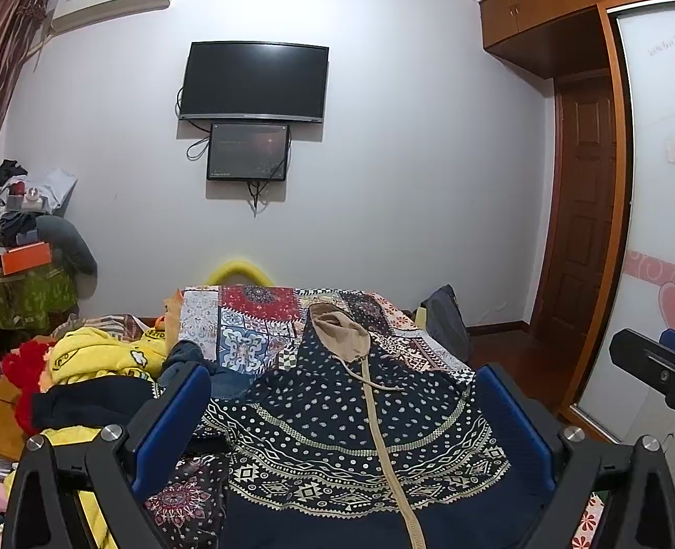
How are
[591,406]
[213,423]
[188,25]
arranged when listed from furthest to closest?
[188,25] > [591,406] > [213,423]

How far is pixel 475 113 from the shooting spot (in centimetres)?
172.4

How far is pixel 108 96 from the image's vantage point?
1.185 m

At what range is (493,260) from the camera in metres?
2.042

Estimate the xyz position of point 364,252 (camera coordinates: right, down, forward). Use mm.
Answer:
(152, -126, 1786)

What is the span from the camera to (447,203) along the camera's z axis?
1.837 m

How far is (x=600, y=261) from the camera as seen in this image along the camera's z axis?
153.0 centimetres

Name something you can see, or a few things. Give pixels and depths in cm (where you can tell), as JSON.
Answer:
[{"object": "cluttered stand", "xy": [26, 273]}, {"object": "patchwork bedspread", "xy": [249, 325], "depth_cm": 80.6}, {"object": "navy hooded jacket", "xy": [353, 439], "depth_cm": 46.7}]

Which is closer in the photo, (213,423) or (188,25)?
(213,423)

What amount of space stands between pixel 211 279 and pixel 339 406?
4.134 feet

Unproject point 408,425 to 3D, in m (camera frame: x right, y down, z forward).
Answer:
(0.123, 0.263, 0.499)

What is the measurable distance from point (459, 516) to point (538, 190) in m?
2.401

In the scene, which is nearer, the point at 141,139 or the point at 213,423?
the point at 213,423

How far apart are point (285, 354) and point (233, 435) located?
11.74 inches

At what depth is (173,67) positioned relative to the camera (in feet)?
4.100

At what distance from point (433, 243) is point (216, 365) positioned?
1.531 meters

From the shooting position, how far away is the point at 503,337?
211.6 centimetres

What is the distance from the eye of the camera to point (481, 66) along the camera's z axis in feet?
5.387
